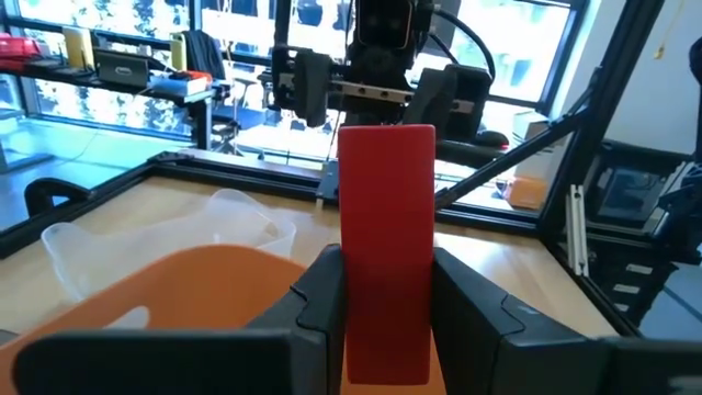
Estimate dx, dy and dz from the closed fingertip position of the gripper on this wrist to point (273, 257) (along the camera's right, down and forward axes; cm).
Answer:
(-7.0, 2.3, 15.4)

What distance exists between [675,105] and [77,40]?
13.834ft

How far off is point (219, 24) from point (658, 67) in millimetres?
3617

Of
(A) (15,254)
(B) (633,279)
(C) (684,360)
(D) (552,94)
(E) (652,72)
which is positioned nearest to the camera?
(C) (684,360)

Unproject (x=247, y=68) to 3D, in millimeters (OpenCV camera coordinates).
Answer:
(-964, -1187, 3189)

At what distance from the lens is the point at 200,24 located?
10.075 ft

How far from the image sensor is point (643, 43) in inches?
20.85

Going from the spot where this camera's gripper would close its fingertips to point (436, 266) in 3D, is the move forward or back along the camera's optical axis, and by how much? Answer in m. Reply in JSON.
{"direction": "back", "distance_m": 0.019}

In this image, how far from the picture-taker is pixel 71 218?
1.555ft

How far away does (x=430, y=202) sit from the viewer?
0.302 feet

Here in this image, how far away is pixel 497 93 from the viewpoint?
3.33 metres

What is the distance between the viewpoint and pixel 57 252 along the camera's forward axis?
31.4cm

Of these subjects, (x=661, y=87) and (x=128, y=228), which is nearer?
(x=128, y=228)

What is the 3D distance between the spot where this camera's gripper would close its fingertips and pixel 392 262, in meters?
0.01

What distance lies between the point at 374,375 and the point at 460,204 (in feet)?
2.08

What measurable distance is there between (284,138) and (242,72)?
0.72 metres

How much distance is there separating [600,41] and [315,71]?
3386 millimetres

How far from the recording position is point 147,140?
10.804 feet

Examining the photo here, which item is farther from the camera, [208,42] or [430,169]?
[208,42]

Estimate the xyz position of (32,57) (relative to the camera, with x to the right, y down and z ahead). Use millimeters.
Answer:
(-1722, -763, 1881)

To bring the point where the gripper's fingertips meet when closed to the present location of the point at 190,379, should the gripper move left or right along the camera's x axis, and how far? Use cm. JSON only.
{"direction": "left", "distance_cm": 2.7}

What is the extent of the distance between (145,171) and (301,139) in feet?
8.51

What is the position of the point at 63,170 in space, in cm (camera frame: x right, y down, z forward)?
(-210.5, -21.4, 253.7)

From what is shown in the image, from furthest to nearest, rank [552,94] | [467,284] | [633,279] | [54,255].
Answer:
[552,94]
[633,279]
[54,255]
[467,284]

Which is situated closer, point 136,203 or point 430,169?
point 430,169

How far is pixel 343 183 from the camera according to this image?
9.2cm

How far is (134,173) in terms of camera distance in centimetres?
61.4
